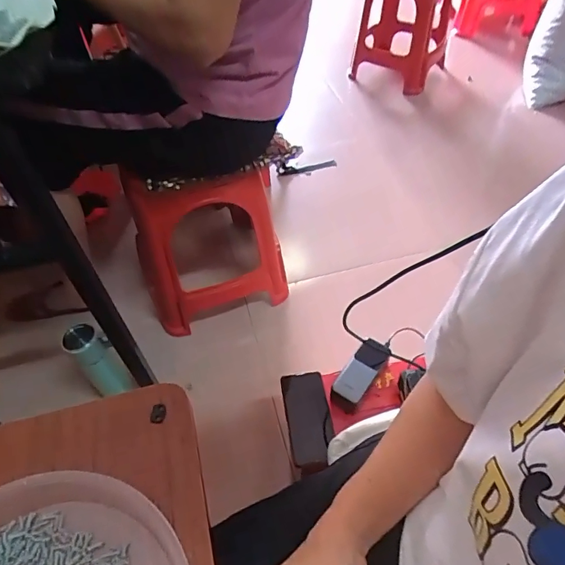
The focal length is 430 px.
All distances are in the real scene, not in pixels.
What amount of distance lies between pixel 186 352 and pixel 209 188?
0.464 metres

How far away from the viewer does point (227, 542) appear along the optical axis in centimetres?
42.8

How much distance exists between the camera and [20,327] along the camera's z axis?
44.37 inches

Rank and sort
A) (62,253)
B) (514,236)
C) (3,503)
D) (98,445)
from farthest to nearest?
(62,253) → (98,445) → (3,503) → (514,236)

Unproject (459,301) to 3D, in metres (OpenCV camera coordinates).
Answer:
(0.123, 0.014, 0.303)

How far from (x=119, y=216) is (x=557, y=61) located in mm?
1778

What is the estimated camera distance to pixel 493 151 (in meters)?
1.984

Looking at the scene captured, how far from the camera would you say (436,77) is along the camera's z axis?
6.259 feet

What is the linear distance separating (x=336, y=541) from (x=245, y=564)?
0.110 m

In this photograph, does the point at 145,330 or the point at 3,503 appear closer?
the point at 3,503

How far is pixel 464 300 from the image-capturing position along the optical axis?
0.968ft

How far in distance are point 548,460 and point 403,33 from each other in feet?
7.711

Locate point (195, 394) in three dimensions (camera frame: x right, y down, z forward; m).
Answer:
(-0.218, 0.282, 1.092)

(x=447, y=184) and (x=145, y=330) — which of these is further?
(x=447, y=184)

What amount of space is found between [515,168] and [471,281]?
2.024m

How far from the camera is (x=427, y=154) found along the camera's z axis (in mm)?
1888

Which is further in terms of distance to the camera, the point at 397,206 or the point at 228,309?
the point at 397,206

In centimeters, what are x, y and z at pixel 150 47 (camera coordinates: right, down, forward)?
(-17.3, -30.9, 57.1)

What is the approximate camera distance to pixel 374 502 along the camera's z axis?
0.383 meters

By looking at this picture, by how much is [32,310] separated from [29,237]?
0.615 m

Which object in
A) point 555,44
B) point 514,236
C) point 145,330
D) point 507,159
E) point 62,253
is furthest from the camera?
point 507,159

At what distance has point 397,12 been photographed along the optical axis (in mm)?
2024

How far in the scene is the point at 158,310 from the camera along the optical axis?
40.69 inches
